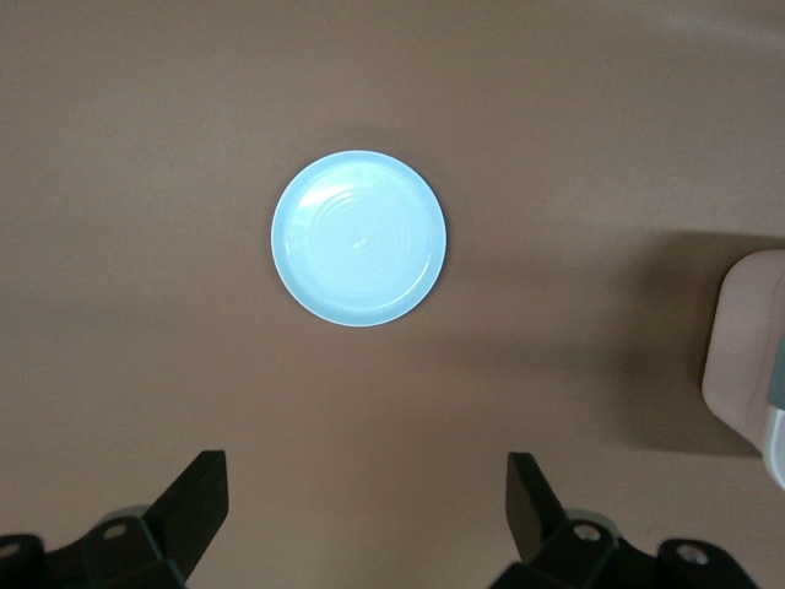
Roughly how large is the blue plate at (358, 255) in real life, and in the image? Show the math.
Real span ~ 18.7 cm
Edges: (359, 151), (359, 327)
Span in the image = 327 - 151 = 176 px
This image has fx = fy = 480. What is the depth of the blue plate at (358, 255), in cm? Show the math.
Depth = focal length * real span / span in the image = 480 * 18.7 / 176 = 51.0 cm
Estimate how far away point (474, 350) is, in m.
0.542
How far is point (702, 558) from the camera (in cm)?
9.4
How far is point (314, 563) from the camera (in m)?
0.592
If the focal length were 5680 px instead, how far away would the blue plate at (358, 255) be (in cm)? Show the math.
Depth = focal length * real span / span in the image = 5680 * 18.7 / 176 = 603.5 cm
